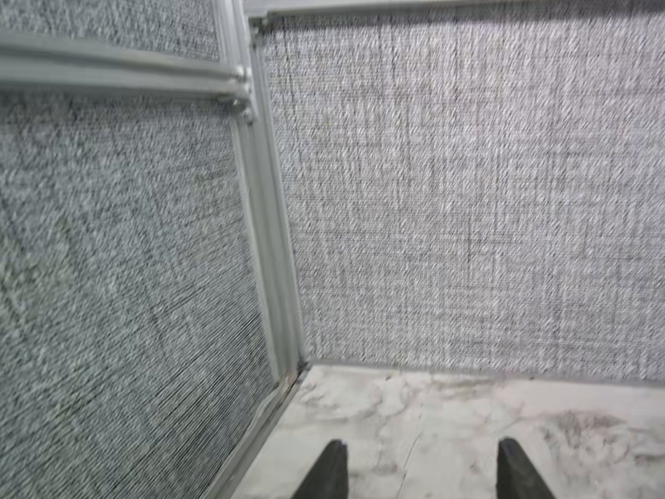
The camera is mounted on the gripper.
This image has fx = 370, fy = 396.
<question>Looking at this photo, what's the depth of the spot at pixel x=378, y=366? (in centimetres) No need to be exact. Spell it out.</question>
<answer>fifty-five centimetres</answer>
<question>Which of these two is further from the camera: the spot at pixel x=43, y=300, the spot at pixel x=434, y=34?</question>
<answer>the spot at pixel x=434, y=34</answer>
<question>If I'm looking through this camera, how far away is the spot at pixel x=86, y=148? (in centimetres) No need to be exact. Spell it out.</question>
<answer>thirty-five centimetres</answer>
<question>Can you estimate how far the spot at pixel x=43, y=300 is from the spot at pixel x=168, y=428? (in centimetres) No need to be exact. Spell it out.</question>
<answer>eighteen centimetres</answer>
